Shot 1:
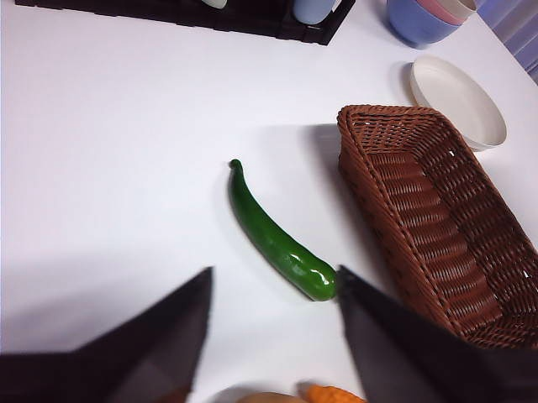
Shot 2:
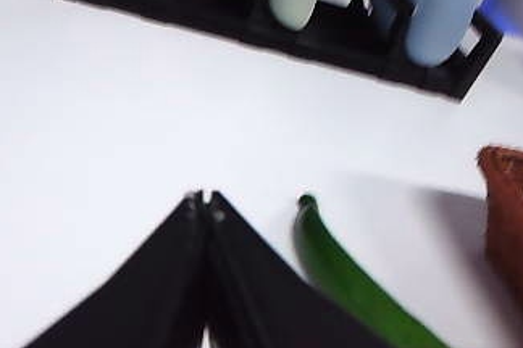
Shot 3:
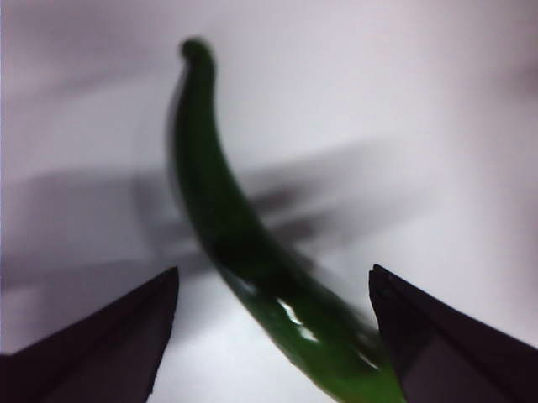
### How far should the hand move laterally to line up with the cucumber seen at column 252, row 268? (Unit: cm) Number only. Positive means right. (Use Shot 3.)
-0.8

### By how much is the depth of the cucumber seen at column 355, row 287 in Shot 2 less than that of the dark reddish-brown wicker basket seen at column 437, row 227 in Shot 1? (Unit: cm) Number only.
6.8

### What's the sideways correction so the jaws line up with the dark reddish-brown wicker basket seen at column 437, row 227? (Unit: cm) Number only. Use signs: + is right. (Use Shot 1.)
18.9

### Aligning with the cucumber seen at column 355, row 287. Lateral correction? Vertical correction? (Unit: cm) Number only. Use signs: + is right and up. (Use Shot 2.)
(7.8, -16.6)

